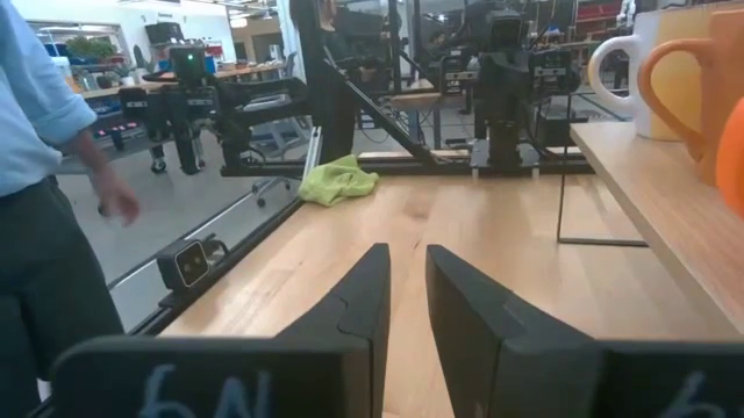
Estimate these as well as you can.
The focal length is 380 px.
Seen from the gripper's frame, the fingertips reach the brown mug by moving 18.0 centimeters right, 6.3 centimeters up and 13.0 centimeters forward.
